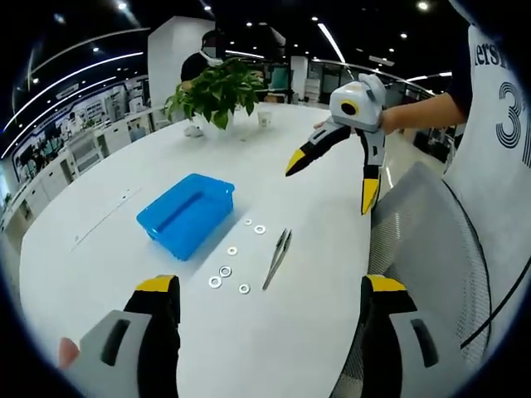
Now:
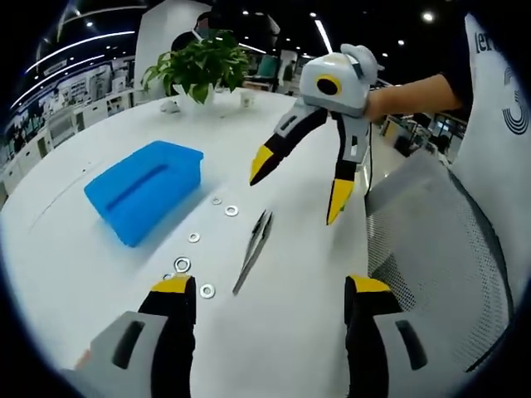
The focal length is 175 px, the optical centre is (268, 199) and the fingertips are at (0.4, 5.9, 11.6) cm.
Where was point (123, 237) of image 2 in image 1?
[176, 253]
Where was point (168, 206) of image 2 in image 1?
[209, 228]
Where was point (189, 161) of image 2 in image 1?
[222, 191]
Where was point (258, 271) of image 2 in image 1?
[282, 274]
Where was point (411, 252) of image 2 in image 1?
[412, 257]
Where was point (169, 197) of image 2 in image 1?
[211, 222]
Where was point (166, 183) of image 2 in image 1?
[205, 210]
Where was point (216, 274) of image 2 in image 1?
[250, 277]
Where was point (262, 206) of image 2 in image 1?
[283, 226]
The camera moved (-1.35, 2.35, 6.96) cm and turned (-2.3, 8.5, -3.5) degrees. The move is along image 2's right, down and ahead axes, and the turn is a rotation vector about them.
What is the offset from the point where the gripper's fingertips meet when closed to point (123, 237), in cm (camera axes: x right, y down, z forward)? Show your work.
In image 1: (176, 253)
Lens distortion: too large to triangulate
Depth ≈ 14.1 cm
Right of the camera ≈ -16.2 cm
Down from the camera ≈ 4.2 cm
From the fingertips = (right, down, depth) - fingertips = (-16.2, 4.2, 14.1) - (0.4, 5.9, 11.6) = (-16.6, -1.7, 2.5) cm
If I closed now, would that point be between the fingertips? no
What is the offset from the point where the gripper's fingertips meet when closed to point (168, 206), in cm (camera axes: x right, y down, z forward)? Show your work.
In image 1: (209, 228)
Lens distortion: too large to triangulate
Depth ≈ 20.5 cm
Right of the camera ≈ -13.4 cm
Down from the camera ≈ 0.9 cm
From the fingertips = (right, down, depth) - fingertips = (-13.4, 0.9, 20.5) - (0.4, 5.9, 11.6) = (-13.8, -5.0, 8.9) cm
If I closed now, would that point be between the fingertips? no
